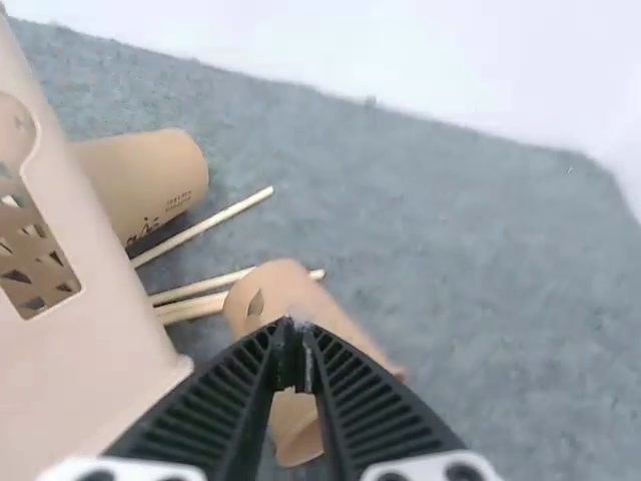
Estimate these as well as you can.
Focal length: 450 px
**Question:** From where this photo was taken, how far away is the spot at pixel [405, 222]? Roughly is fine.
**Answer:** 41 cm

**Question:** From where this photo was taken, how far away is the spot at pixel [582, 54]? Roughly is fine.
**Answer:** 52 cm

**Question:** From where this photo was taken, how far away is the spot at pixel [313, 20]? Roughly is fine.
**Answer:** 50 cm

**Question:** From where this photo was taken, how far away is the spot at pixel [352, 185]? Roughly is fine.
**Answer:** 43 cm

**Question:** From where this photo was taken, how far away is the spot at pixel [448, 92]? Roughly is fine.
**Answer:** 56 cm

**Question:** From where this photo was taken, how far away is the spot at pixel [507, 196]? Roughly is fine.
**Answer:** 49 cm

